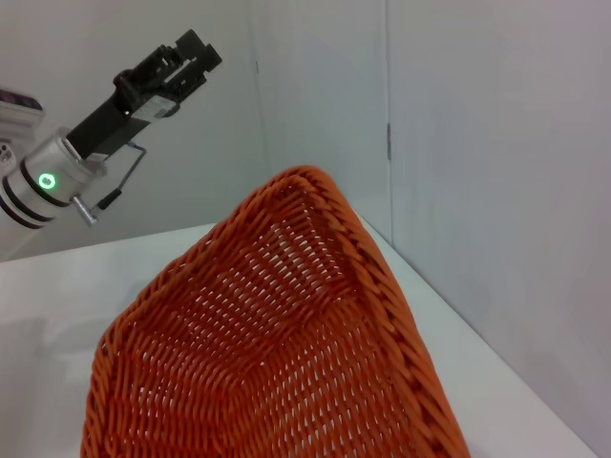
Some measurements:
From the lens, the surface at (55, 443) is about 0.511 metres away.
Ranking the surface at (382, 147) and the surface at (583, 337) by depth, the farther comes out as the surface at (382, 147).
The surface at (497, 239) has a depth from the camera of 0.533 metres.
